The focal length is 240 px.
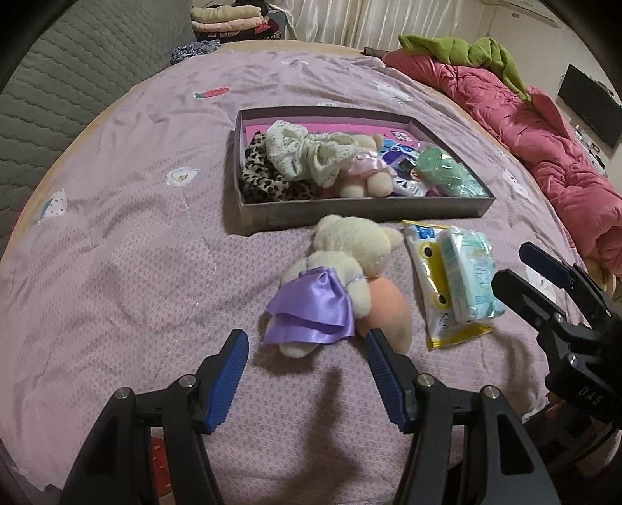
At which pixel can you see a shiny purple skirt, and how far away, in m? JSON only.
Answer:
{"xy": [315, 304], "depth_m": 0.120}

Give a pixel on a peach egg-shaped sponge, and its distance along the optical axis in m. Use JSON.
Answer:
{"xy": [390, 310], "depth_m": 0.140}

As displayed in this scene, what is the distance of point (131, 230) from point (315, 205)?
17.3 cm

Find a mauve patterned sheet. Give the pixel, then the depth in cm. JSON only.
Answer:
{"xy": [116, 241], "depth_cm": 17.0}

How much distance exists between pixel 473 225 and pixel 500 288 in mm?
161

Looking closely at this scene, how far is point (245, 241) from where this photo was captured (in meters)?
0.178

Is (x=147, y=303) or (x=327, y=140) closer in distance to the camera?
(x=147, y=303)

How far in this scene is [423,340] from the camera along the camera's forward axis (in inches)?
6.46

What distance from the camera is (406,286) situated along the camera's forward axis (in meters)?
0.182

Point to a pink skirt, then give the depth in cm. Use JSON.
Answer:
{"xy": [361, 171], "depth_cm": 18.6}

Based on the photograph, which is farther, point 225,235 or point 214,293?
point 225,235

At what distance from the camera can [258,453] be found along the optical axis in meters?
0.110

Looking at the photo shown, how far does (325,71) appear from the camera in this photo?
1.543 feet

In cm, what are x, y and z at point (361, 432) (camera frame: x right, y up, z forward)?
(3.3, -10.2, 12.4)

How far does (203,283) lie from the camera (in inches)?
6.20

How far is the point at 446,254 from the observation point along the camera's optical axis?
0.549 ft

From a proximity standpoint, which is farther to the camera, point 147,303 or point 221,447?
point 147,303

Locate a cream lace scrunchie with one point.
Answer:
(306, 152)

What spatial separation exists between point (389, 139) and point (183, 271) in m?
0.346

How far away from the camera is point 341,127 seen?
12.69 inches

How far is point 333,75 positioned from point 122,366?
699 millimetres

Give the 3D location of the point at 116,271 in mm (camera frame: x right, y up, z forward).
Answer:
(-150, 0, 142)
